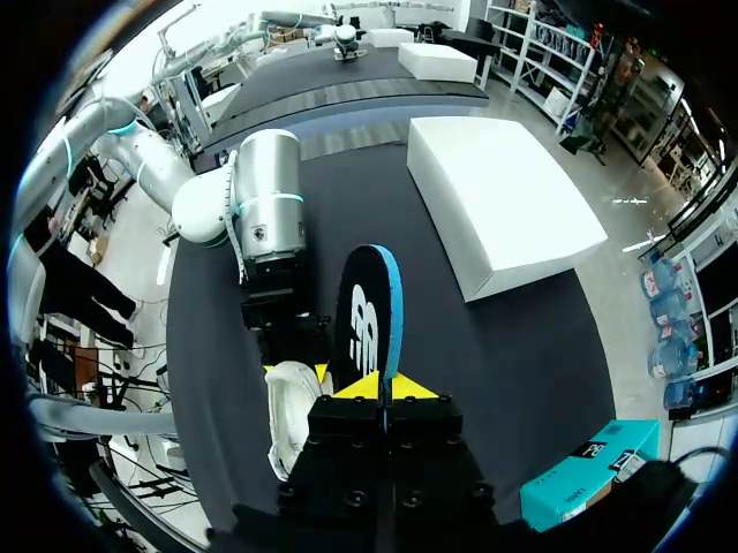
Prompt: Work out whether the surface at x=558, y=266 or the surface at x=339, y=120 is the more distant one.
Response: The surface at x=339, y=120.

Prompt: How far is the surface at x=434, y=281 to the surface at x=558, y=266?
Response: About 24.9cm.

Prompt: what's the gap in depth from the surface at x=498, y=364 to the surface at x=330, y=239
Response: About 9.8cm.

Prompt: Find the distance between the surface at x=543, y=250 and the camera.
Response: About 30.5cm.

